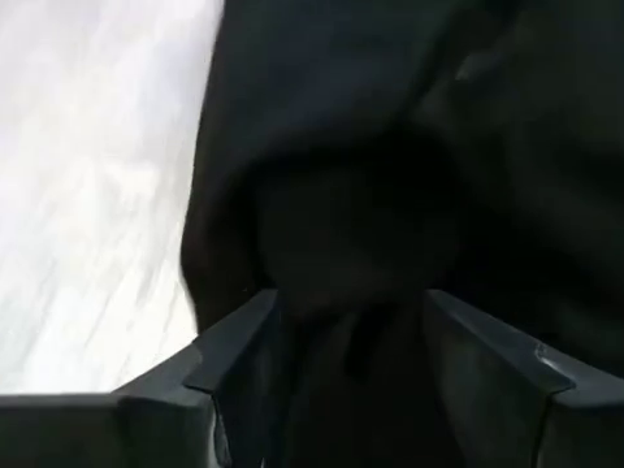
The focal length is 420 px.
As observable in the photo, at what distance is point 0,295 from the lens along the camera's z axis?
0.606 feet

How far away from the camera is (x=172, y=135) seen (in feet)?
0.74

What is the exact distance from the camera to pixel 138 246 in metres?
0.20

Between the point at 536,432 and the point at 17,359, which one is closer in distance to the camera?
the point at 536,432

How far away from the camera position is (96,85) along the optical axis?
0.771ft

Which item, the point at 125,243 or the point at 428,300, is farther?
the point at 125,243

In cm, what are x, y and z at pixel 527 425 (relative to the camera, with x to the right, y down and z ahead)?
(3.3, 2.9, 6.3)

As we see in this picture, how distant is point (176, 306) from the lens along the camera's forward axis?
187mm

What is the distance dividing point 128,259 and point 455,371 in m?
0.16

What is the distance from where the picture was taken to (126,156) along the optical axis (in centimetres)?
21.8

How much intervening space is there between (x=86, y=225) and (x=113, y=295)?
40mm

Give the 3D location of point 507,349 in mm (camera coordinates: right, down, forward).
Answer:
(33, 20, 71)

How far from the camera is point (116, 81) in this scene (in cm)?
23.7

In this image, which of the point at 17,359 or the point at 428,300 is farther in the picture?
the point at 17,359

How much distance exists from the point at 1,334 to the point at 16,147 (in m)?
0.10

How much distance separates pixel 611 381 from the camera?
61 mm

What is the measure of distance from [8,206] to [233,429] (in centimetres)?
19.7
